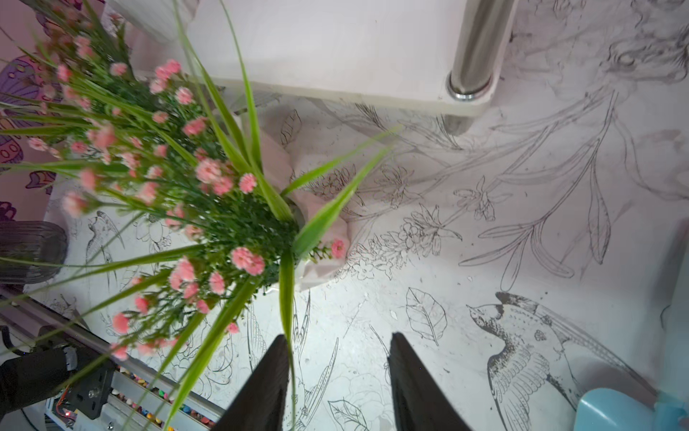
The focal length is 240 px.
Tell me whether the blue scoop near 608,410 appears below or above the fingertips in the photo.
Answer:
below
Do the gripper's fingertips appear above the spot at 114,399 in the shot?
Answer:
yes
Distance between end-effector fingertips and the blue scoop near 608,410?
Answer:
approximately 19.9cm
